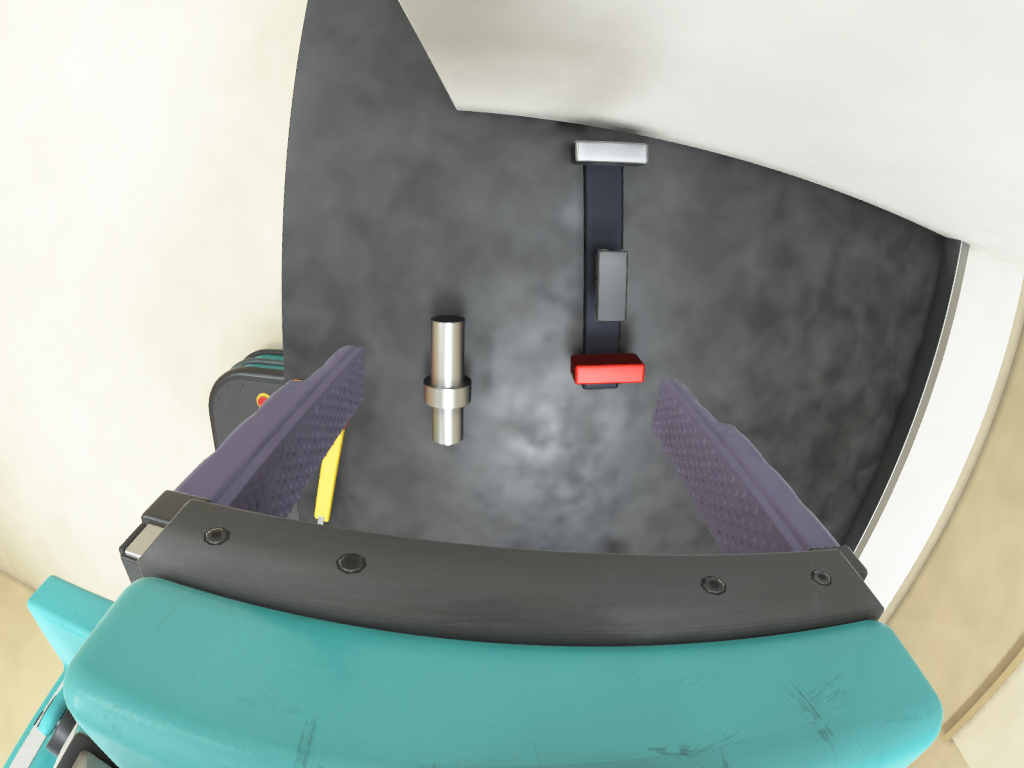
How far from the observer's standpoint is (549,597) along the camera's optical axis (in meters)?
0.067

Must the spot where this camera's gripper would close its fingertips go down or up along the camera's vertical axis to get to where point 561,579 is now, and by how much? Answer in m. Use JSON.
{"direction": "down", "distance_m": 0.028}

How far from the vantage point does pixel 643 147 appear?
0.345 meters

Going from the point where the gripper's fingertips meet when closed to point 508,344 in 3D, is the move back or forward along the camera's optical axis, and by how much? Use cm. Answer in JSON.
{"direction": "forward", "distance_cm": 24.1}

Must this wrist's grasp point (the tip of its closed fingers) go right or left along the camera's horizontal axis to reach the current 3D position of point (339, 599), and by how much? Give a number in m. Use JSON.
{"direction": "left", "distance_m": 0.024}

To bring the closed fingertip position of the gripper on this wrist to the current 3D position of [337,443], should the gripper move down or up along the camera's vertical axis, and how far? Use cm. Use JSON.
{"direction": "down", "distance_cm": 5.9}

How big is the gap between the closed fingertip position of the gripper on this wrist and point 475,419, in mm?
273

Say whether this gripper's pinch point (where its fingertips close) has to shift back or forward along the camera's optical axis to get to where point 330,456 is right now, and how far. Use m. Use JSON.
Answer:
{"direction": "forward", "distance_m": 0.273}

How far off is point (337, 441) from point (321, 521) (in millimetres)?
111

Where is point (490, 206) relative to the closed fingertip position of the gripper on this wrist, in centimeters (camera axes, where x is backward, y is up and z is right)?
(-19.5, 15.6, -1.9)

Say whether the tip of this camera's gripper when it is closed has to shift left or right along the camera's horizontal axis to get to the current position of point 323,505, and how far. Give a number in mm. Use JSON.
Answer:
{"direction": "left", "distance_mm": 211}

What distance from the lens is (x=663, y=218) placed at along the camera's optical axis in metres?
0.408

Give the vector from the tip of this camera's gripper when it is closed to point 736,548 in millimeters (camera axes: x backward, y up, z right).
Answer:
(83, -46, 65)

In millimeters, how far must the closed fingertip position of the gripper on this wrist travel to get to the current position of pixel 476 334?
244

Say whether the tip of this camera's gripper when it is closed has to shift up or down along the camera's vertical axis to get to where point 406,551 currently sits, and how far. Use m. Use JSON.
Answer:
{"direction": "down", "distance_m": 0.025}

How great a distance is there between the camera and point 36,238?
45.67 inches

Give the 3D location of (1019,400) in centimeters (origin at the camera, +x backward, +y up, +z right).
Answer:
(-135.3, -7.6, 232.6)

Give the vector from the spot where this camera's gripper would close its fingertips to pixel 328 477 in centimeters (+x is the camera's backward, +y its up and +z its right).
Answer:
(-28.2, -9.8, -19.7)
